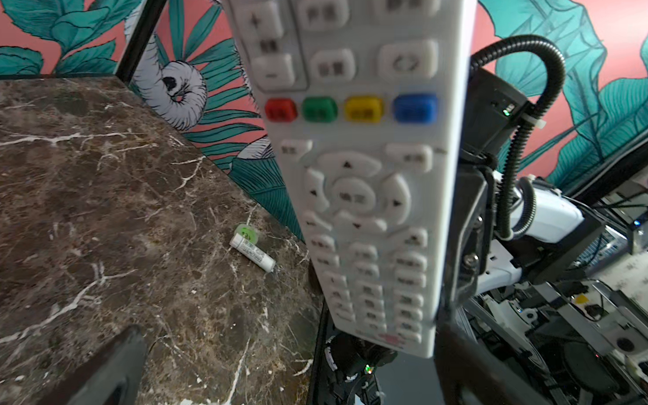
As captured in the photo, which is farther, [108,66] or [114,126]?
[108,66]

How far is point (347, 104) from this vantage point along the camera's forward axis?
0.07 m

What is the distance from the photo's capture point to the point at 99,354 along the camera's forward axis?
7.6cm

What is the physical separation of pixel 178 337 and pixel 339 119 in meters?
0.42

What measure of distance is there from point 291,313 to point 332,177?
535 mm

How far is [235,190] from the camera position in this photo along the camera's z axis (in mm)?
704

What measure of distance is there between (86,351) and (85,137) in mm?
357

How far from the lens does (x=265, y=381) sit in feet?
1.47

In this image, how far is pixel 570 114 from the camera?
0.66 m

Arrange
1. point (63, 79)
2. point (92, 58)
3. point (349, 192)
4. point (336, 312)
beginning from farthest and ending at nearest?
1. point (92, 58)
2. point (63, 79)
3. point (336, 312)
4. point (349, 192)

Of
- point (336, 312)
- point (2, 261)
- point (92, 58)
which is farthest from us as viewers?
point (92, 58)

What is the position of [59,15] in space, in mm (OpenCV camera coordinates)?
(-512, -336, 480)

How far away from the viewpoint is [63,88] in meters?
0.51

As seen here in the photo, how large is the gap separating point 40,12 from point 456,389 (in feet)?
2.47

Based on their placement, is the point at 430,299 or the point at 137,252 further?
the point at 137,252

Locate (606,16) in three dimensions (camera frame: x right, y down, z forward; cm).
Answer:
(51.1, -32.1, 57.9)

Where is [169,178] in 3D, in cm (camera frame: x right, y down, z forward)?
(-31.9, -4.7, 56.8)

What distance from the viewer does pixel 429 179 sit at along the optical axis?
73mm

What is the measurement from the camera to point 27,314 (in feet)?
0.95

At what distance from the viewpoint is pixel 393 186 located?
76mm

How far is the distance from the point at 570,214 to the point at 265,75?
1.485ft

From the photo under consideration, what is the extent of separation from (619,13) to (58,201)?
0.98 m

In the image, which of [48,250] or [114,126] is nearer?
[48,250]
